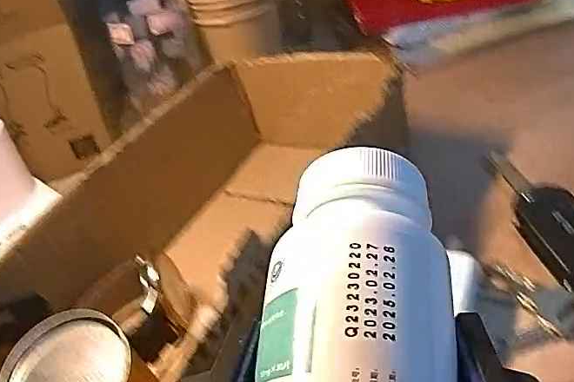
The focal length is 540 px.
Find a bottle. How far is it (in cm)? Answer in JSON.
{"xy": [355, 349], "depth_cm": 9.0}
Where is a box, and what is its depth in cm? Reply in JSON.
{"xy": [16, 43], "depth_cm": 31.7}
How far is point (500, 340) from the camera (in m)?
0.225
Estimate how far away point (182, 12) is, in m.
0.361
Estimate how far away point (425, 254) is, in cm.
10.9
